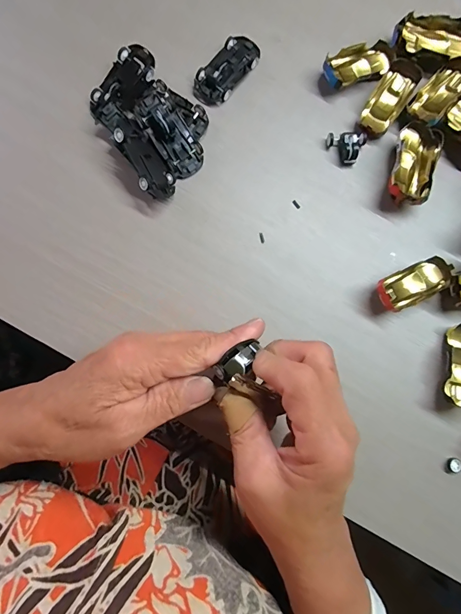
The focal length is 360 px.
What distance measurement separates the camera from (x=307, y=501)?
0.178m

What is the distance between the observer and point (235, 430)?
203mm

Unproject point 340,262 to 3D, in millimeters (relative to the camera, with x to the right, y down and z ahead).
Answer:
(89, -36, 294)

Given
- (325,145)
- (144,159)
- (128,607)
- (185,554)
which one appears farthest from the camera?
(325,145)

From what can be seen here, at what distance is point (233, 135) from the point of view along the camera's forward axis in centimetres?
30.3

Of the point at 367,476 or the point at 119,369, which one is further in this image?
the point at 367,476

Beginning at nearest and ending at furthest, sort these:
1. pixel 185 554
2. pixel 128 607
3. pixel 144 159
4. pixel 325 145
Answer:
pixel 128 607 < pixel 185 554 < pixel 144 159 < pixel 325 145

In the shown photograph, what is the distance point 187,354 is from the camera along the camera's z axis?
0.650 ft

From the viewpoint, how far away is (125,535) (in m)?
0.207

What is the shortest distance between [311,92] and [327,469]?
0.981 feet

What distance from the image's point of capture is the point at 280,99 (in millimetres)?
310

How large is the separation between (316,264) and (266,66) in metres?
0.177

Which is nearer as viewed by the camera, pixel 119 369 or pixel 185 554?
pixel 119 369

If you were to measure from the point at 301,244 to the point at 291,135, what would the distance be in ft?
0.315

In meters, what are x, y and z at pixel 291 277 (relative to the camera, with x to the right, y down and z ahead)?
(0.049, -0.023, 0.289)

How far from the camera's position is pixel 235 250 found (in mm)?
290

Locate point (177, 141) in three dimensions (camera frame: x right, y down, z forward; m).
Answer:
(-0.043, -0.132, 0.289)

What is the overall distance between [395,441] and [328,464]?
0.133 meters

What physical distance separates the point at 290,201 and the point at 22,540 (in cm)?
28.5

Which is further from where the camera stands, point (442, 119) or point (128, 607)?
point (442, 119)

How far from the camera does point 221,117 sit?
0.993 ft

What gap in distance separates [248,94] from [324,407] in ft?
0.872

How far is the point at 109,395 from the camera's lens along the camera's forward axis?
18.8cm
